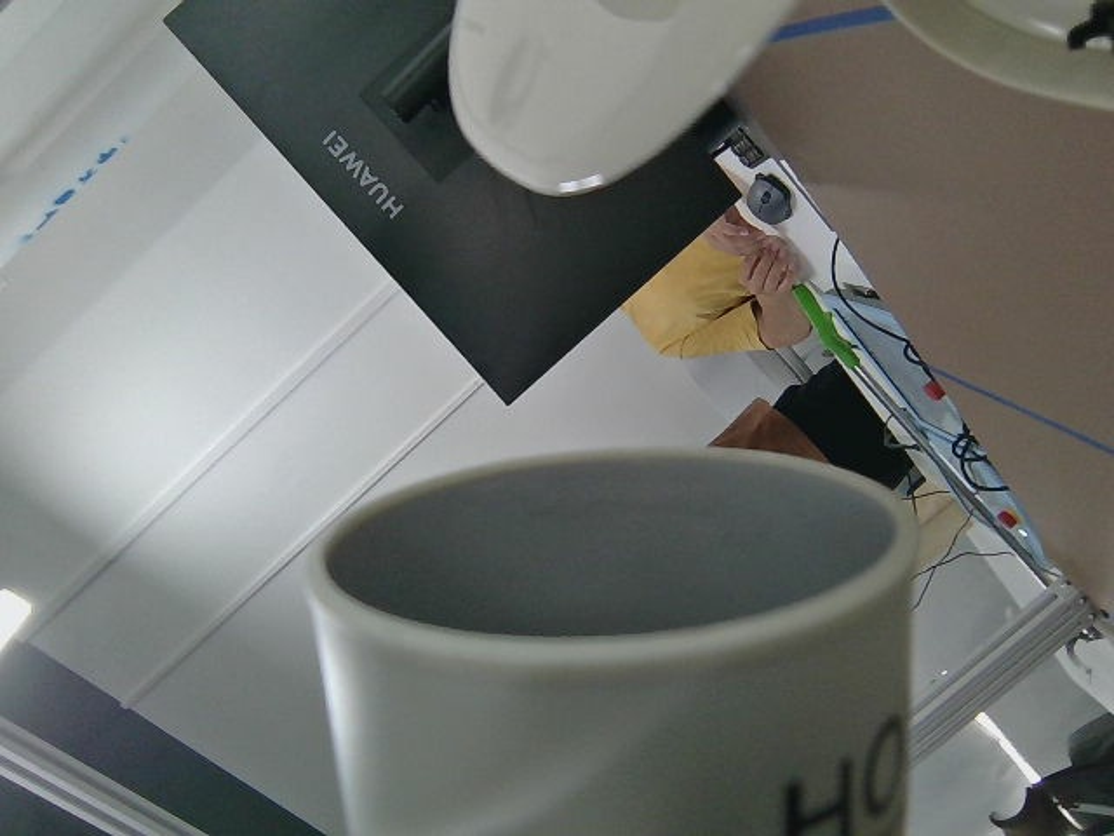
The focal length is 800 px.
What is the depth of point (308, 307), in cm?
257.0
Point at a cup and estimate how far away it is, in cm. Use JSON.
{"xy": [639, 643], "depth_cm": 8.1}
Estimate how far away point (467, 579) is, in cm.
14.6
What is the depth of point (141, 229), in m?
2.41
